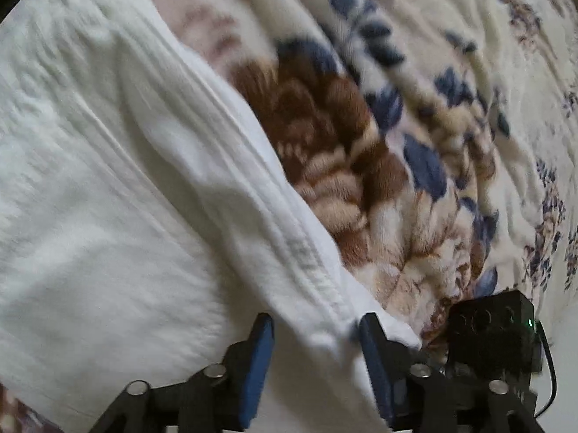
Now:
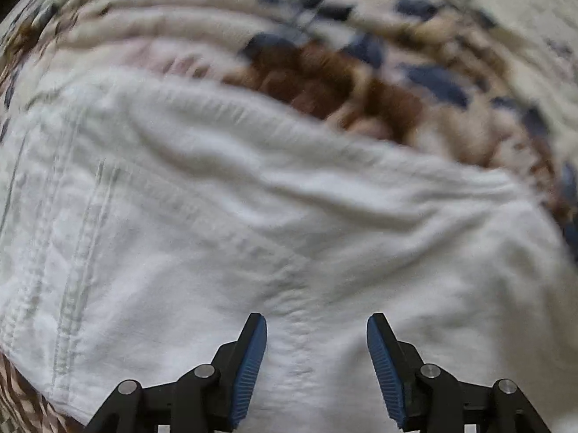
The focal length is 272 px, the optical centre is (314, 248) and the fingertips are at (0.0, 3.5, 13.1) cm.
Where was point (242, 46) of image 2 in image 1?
[282, 38]
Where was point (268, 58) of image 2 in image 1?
[295, 67]
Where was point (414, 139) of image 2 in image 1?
[380, 211]
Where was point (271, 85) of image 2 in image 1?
[284, 97]
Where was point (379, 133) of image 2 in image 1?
[353, 191]
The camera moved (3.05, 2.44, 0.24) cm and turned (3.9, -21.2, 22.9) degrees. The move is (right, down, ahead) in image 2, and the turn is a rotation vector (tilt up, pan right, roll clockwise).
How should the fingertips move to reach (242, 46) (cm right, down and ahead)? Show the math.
In image 1: (282, 38)
Lens distortion: too large to triangulate
Depth ≈ 13.6 cm
Right of the camera ≈ -4.7 cm
Down from the camera ≈ -13.2 cm
Offset = (right, down, depth) - fingertips = (-4.7, -13.2, 13.6) - (0.0, 3.5, 13.1) = (-4.7, -16.7, 0.5) cm
Would the fingertips close on that exact spot? no
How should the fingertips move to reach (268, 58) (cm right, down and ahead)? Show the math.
In image 1: (295, 67)
Lens distortion: large, but it mostly cancels out here
With the camera's turn undone = (295, 67) rotated by (-3.9, 21.2, -22.9) degrees = (330, 94)
Parallax in x = 330 - 268 = 62 px
Pixels from centre = 330 - 314 = 16 px
Depth = (focal length * move right - pixels from centre * move ahead) / parallax = (272 * 3.05 - 16 * 0.24) / 62 = (829.6 - 3.84) / 62 = 825.76 / 62 = 13.3 cm
Right of the camera ≈ -2.8 cm
Down from the camera ≈ -11.5 cm
Offset = (right, down, depth) - fingertips = (-2.8, -11.5, 13.3) - (0.0, 3.5, 13.1) = (-2.8, -15.0, 0.2) cm
Would the fingertips close on that exact spot? no
